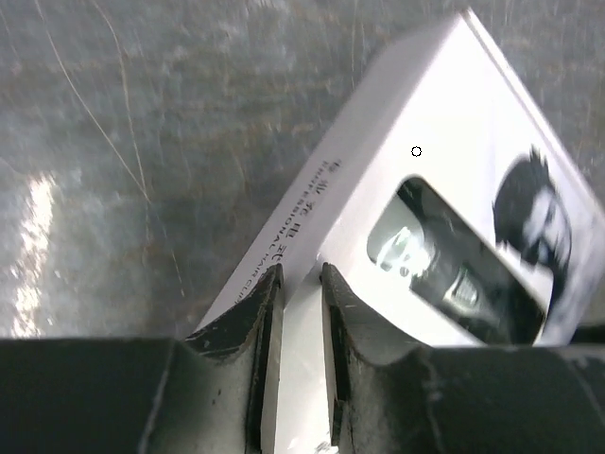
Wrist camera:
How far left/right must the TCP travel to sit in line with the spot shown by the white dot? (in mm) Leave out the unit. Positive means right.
+49

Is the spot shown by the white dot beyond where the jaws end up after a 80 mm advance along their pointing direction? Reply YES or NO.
NO

